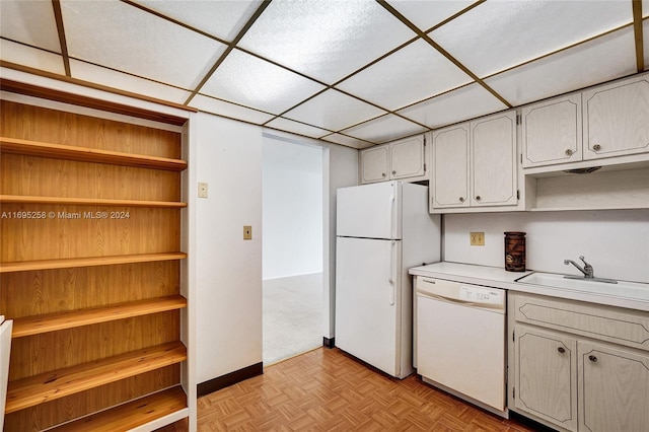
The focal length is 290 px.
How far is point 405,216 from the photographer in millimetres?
2482

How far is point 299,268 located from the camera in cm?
688

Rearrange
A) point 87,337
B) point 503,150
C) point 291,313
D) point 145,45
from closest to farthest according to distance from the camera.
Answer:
point 145,45 → point 87,337 → point 503,150 → point 291,313

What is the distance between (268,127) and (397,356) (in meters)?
2.30

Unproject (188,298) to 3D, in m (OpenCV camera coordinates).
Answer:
(-0.86, 0.52, 1.82)

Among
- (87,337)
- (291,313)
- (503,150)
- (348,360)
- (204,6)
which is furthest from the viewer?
(291,313)

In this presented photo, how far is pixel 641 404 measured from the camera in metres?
1.51

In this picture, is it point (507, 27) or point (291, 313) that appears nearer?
point (507, 27)

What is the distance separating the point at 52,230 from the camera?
1607 mm

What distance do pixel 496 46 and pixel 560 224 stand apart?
5.06 feet

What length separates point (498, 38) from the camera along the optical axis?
4.40ft

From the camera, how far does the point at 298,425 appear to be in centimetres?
192

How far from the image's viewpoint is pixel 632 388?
5.04 feet

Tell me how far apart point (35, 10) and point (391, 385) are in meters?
3.05

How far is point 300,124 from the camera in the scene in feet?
8.39

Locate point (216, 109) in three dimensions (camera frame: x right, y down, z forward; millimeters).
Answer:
(-829, -821, 2209)

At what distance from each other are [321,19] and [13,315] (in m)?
2.14

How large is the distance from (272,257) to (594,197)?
540 cm

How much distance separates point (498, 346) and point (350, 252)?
1.38m

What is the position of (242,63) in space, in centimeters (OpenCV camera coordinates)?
(-45, -83, 157)

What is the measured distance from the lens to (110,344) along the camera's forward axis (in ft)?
5.84

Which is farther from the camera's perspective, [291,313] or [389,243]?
[291,313]

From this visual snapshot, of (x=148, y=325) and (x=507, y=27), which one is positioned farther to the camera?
(x=148, y=325)
